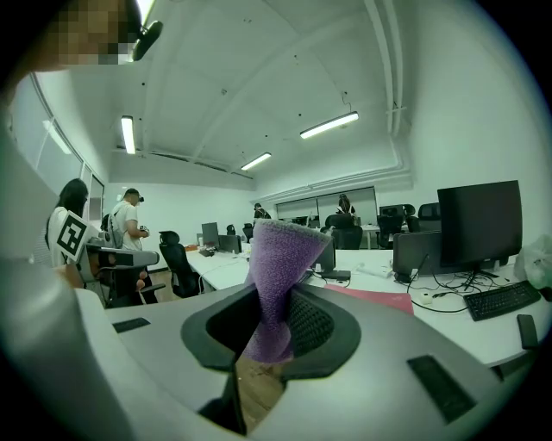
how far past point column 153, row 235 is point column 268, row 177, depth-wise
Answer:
2.40 m
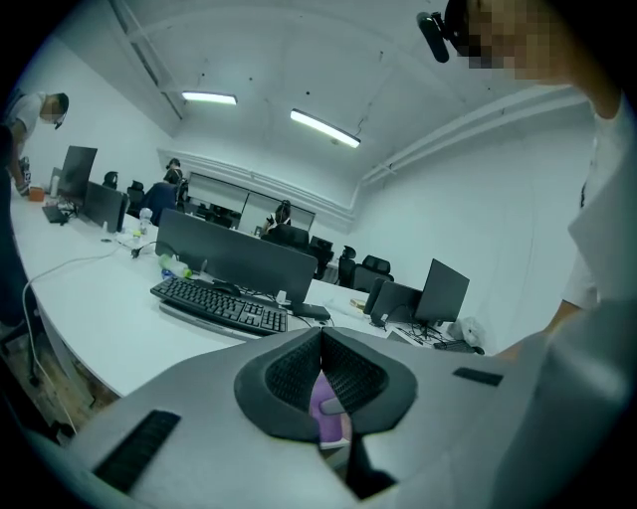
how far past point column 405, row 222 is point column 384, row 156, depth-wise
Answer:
0.53 m
